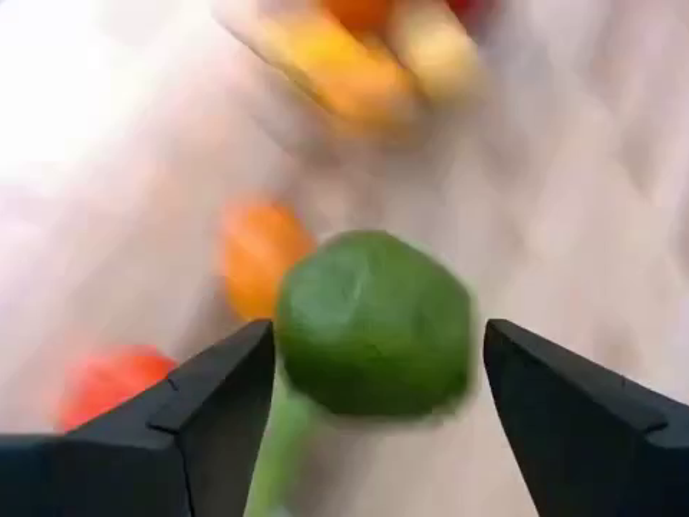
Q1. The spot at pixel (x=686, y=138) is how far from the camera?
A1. 385 millimeters

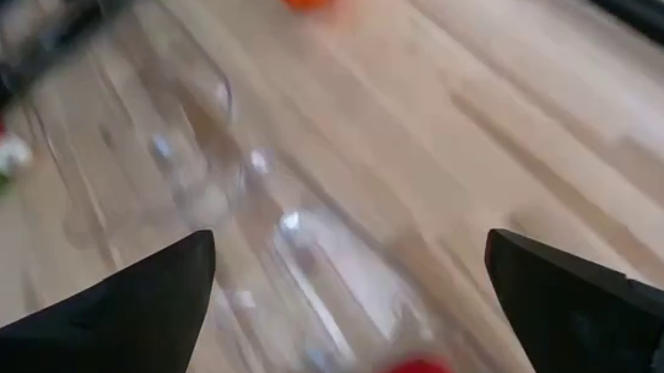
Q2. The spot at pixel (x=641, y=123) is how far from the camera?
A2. 303 millimeters

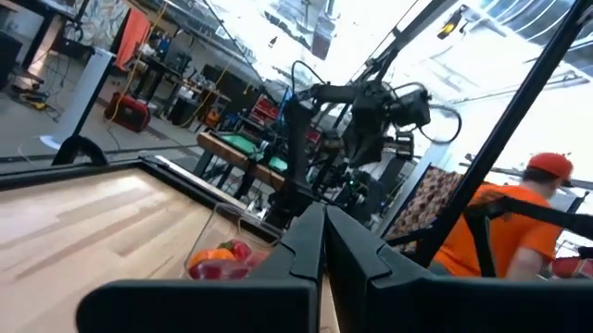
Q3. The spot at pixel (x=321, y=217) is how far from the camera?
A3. 92 millimeters

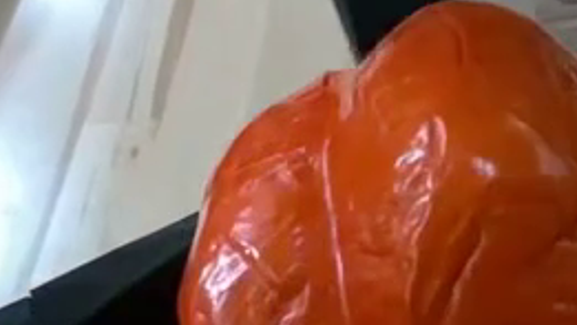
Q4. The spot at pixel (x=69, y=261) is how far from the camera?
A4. 346 millimeters

